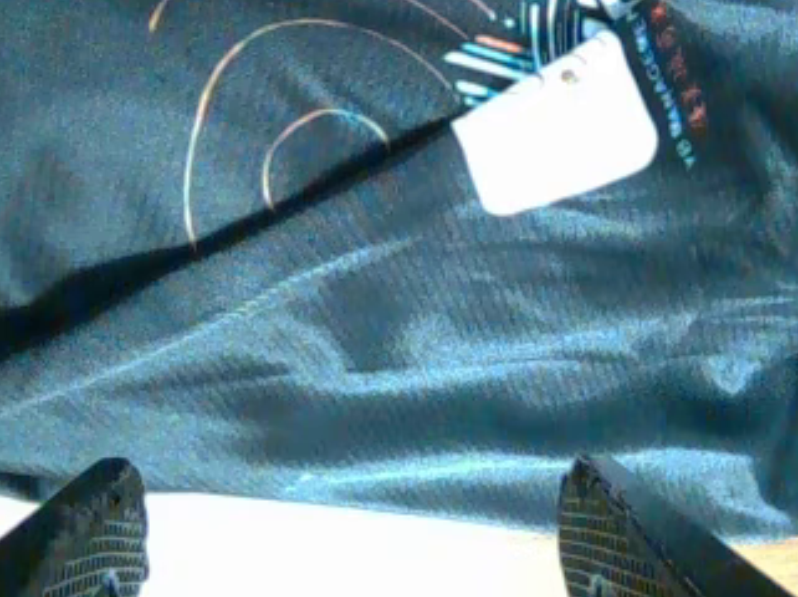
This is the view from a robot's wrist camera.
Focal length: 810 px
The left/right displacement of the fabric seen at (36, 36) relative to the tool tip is 0.054 metres left.
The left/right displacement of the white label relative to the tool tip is 0.040 metres right.
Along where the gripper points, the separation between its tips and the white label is 0.076 metres.
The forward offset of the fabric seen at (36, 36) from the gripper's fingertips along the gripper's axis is 0.067 metres.
